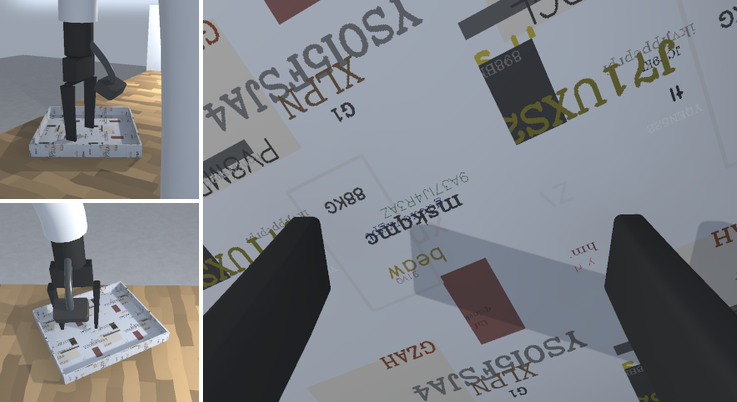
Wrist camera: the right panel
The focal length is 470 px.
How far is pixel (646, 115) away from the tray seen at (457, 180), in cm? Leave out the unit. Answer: 4.9
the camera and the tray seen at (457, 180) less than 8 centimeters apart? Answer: no
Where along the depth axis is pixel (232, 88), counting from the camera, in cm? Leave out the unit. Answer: 11.2
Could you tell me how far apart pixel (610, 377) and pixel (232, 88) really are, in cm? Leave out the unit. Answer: 13.7
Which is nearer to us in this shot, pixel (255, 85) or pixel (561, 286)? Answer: pixel (255, 85)
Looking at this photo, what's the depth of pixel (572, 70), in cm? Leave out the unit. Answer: 11.0
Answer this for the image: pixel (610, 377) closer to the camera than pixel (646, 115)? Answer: no
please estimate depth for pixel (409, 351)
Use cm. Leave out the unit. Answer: 14.8
